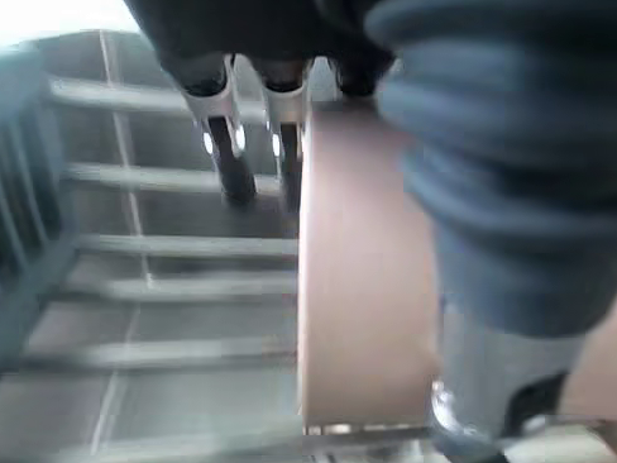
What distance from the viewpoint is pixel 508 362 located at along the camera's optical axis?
6.1 centimetres

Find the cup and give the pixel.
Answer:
[363, 271]

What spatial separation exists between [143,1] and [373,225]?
6.1cm

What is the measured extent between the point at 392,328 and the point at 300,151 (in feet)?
0.291

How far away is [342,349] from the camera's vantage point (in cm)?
9.1

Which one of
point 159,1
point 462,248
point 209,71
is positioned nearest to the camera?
point 462,248

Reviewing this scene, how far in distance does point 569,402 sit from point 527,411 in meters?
0.027

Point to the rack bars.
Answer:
(152, 246)

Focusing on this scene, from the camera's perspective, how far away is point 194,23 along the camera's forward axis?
0.270 ft

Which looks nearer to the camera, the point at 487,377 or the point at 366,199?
the point at 487,377

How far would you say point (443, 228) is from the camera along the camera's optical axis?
58 mm

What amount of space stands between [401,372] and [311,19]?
0.077 meters

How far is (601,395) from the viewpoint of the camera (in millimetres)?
86

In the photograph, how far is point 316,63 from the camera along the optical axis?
0.427ft

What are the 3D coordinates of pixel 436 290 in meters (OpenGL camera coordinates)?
(0.026, -0.012, -0.078)

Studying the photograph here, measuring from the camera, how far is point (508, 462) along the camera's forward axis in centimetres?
8.2

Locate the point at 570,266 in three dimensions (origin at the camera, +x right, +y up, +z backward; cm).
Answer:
(3.6, -0.5, -5.0)

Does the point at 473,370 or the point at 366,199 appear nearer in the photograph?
the point at 473,370

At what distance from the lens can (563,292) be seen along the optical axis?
0.163 ft
